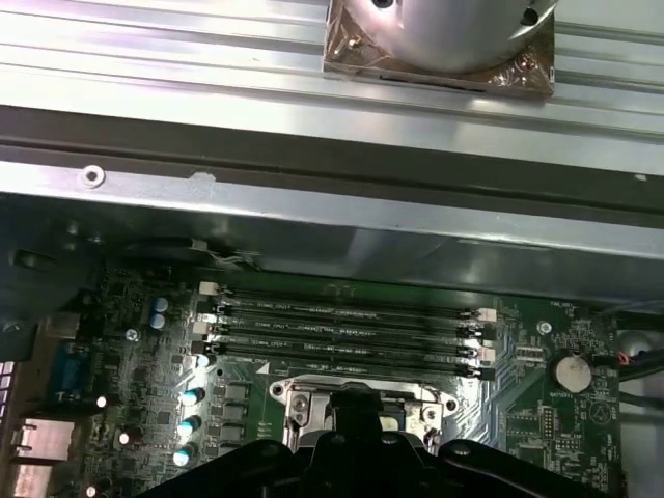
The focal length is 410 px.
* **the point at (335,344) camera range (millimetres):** 228
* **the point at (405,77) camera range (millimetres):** 281
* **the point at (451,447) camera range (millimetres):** 110
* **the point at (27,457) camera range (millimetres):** 187
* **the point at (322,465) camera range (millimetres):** 101
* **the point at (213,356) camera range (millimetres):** 224
